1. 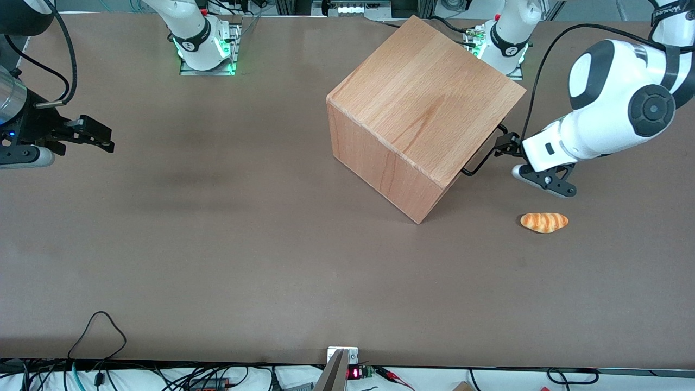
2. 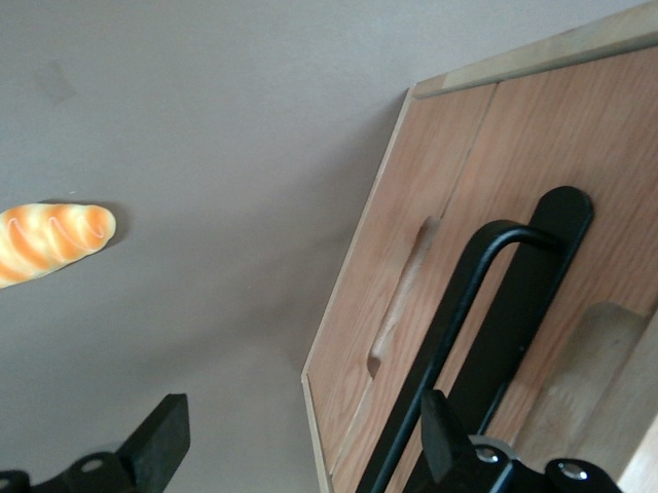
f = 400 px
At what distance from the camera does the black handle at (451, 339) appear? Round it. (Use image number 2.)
15 cm

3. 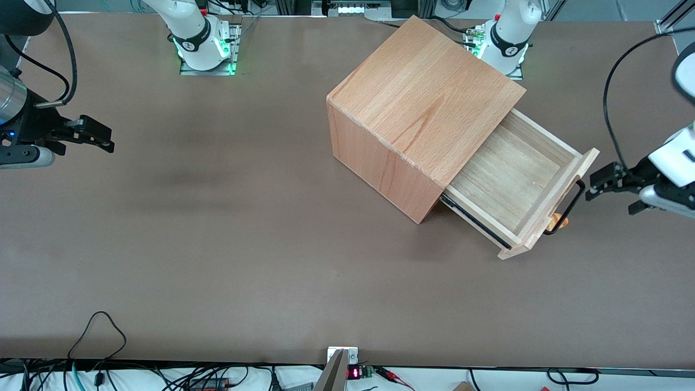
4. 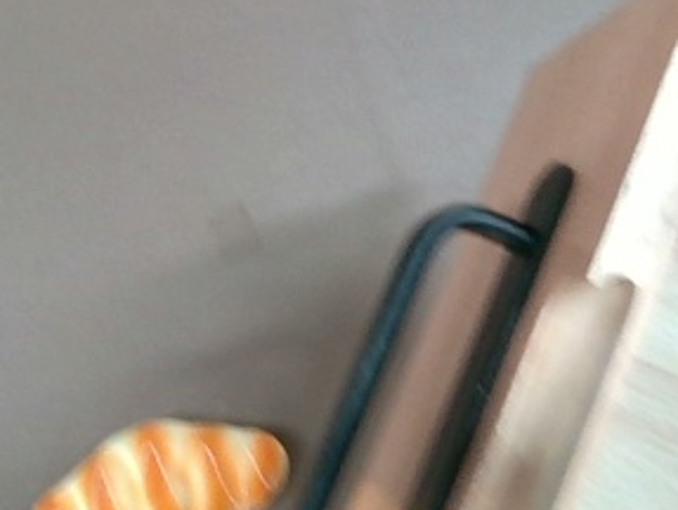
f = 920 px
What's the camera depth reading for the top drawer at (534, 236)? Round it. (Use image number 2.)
16 cm

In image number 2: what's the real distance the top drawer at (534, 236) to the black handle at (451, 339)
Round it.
5 cm

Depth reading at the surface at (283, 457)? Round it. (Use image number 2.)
48 cm

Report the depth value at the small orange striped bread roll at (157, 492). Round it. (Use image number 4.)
46 cm

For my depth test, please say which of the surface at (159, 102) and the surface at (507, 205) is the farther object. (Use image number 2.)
the surface at (159, 102)

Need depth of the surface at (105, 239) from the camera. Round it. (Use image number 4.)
49 cm

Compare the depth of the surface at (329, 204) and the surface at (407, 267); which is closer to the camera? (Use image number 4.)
the surface at (407, 267)

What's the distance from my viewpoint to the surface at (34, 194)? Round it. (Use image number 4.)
48 cm

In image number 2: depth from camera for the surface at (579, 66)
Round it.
17 cm

